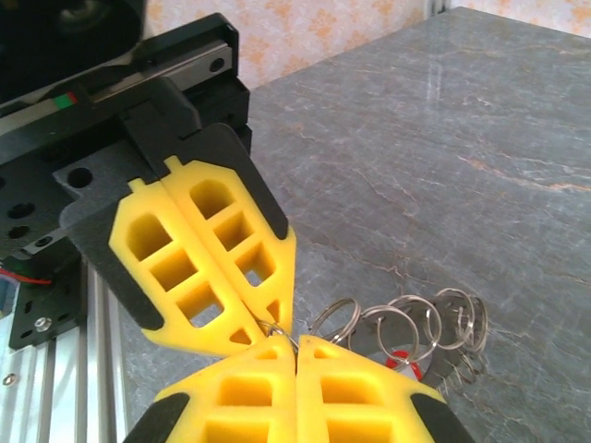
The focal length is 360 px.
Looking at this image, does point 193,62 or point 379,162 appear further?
point 379,162

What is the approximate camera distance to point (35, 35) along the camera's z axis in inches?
2.81

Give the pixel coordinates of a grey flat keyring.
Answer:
(449, 365)

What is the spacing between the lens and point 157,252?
3.87 inches

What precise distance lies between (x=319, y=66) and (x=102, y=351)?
0.541 metres

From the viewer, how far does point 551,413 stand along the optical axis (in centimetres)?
22.0

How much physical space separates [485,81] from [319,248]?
352mm

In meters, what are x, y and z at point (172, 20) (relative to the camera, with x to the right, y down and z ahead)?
(-0.207, -0.323, 0.584)

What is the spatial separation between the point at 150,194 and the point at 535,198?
354mm

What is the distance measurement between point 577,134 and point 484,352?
11.11 inches

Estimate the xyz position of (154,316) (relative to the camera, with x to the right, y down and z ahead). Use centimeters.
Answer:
(-3.8, 2.6, 9.5)

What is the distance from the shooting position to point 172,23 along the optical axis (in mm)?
586

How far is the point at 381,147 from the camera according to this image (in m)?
0.439

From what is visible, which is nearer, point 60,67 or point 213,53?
point 60,67

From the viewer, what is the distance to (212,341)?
100 mm

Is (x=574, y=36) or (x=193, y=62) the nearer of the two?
(x=193, y=62)

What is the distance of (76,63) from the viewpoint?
0.288ft

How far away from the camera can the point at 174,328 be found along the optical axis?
0.317ft
